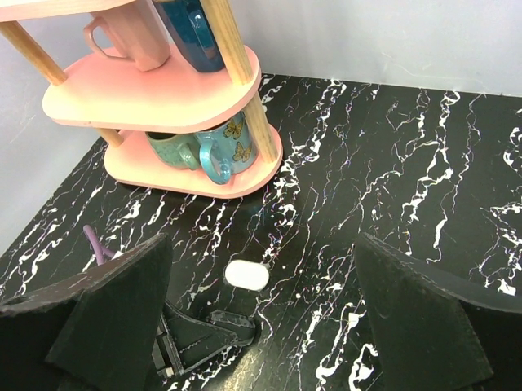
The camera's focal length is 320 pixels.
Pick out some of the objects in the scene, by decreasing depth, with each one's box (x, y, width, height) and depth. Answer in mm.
green mug: [145, 132, 55, 38], 525 mm
blue butterfly mug: [195, 112, 63, 73], 499 mm
pink wooden shelf rack: [0, 0, 282, 199], 485 mm
white oval object: [225, 260, 44, 31], 469 mm
pink mug: [83, 0, 87, 72], 430 mm
dark blue mug: [153, 0, 71, 72], 378 mm

